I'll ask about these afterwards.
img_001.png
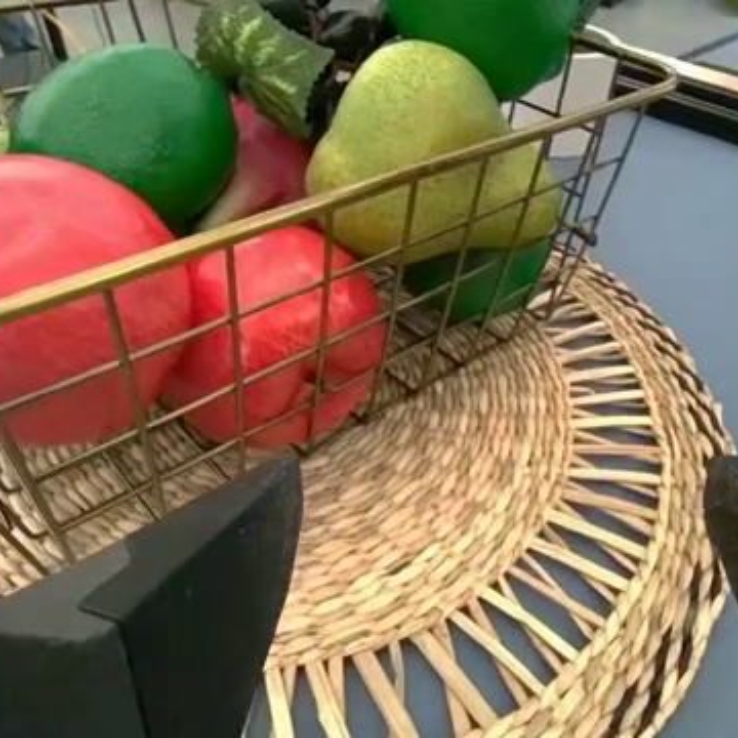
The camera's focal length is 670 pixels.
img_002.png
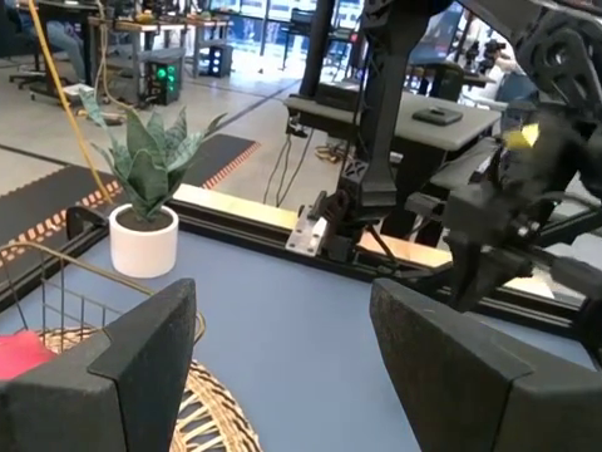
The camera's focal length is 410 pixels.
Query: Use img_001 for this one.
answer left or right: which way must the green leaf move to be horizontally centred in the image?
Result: Right
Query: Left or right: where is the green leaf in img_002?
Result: Left
